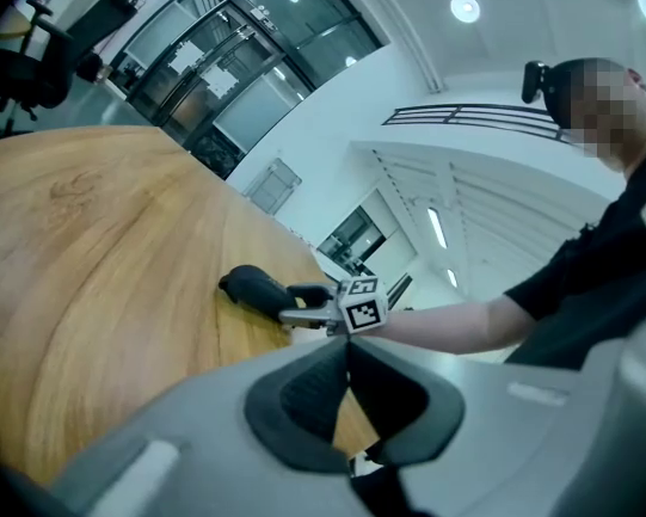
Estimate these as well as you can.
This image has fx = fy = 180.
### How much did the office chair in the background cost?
The photo doesn't show the chair's price, so I can't tell.

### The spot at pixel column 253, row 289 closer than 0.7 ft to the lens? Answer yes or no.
no

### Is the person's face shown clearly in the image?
No, the face has been pixelated so its features can't be made out.

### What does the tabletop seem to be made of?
The tabletop seems to be made of wood.

